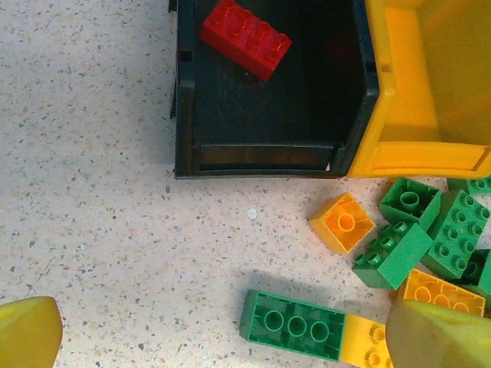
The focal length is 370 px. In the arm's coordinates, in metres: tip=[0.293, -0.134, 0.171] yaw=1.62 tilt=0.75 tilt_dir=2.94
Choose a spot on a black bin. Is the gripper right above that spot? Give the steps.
Black bin: pixel (255, 159)
Spot straight below the gripper: (168, 292)
Error right in the picture ~ 0.050 m
Error up in the picture ~ 0.085 m
Picture right, in the arm's axes = (cos(yaw), sin(yaw)) = (cos(1.62), sin(1.62)) = (-0.049, 0.999)
Picture up, in the arm's axes = (-sin(yaw), cos(yaw)) = (-0.999, -0.049)
Move = error right * picture right + error up * picture up = 0.050 * (-0.049, 0.999) + 0.085 * (-0.999, -0.049) = (-0.087, 0.046) m
New position = tip + move = (0.293, -0.134) + (-0.087, 0.046) = (0.206, -0.088) m
Length of the move = sqrt((-0.087)**2 + 0.046**2) = 0.098 m
Lined up (within 0.02 m)? 0.098 >= 0.02, so no
